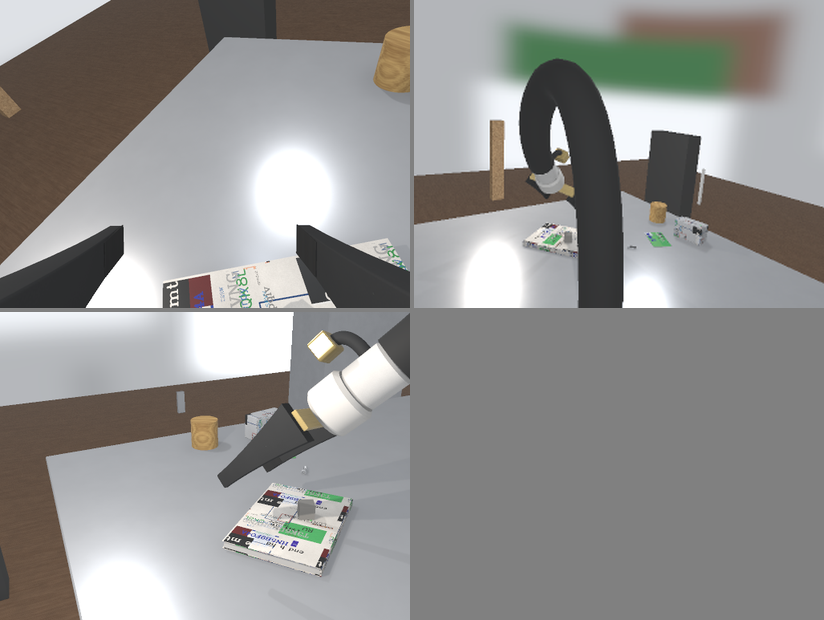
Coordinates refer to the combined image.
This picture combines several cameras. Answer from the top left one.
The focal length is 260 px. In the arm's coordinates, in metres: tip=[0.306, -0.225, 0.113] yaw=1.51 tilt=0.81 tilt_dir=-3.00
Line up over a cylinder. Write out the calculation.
Cylinder: at (395, 61)
Where the gripper would land if it went straight down: (227, 277)
Error right in the picture: about 0.210 m
Error up in the picture: about 0.213 m
Picture right, in the arm's axes = (cos(yaw), sin(yaw)) = (cos(1.51), sin(1.51)) = (0.061, 0.998)
Picture up, in the arm's axes = (-sin(yaw), cos(yaw)) = (-0.998, 0.061)
Move = error right * picture right + error up * picture up = 0.210 * (0.061, 0.998) + 0.213 * (-0.998, 0.061) = (-0.200, 0.223) m
Target = tip + move = (0.306, -0.225) + (-0.200, 0.223) = (0.106, -0.002) m
Length of the move = sqrt((-0.200)^2 + 0.223^2) = 0.300 m
Lined up already (within 0.02 m)? 0.300 >= 0.02, so no
